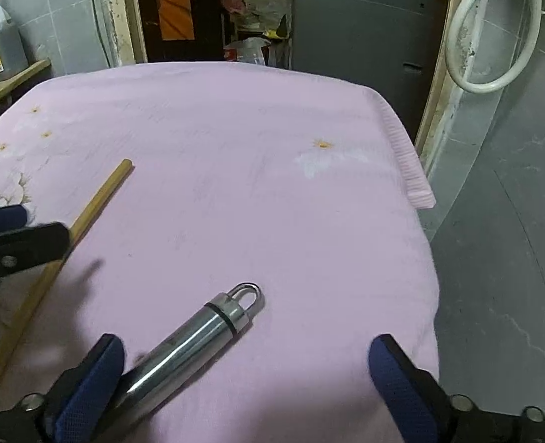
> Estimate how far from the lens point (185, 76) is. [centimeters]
The camera is 29.4cm from point (185, 76).
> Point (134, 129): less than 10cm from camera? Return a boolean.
False
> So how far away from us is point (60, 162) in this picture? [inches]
Its depth is about 8.2in.
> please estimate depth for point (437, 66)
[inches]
The depth is 21.3in.
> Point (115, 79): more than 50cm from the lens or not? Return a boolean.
False
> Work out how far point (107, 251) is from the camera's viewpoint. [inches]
I'd estimate 6.0in.
